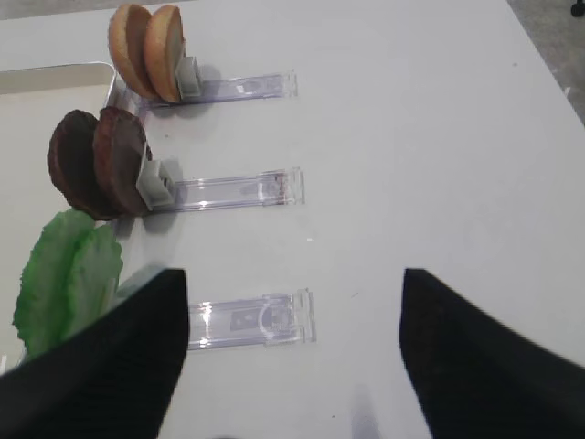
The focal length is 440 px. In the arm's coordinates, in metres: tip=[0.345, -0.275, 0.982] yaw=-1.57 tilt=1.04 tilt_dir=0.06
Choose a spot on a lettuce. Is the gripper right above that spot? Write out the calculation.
Lettuce: at (69, 274)
Where the gripper would land: below the image
Error right in the image: about -0.136 m
Error up in the image: about 0.068 m
Image right, in the arm's axes = (cos(yaw), sin(yaw)) = (cos(-1.57), sin(-1.57)) = (0.001, -1.000)
Image up, in the arm's axes = (-sin(yaw), cos(yaw)) = (1.000, 0.001)
Move = error right * image right + error up * image up = -0.136 * (0.001, -1.000) + 0.068 * (1.000, 0.001) = (0.068, 0.136) m
Target = tip + move = (0.345, -0.275) + (0.068, 0.136) = (0.413, -0.139) m
Distance to move = sqrt(0.068^2 + 0.136^2) = 0.152 m
Lined up (within 0.02 m)? 0.152 >= 0.02, so no
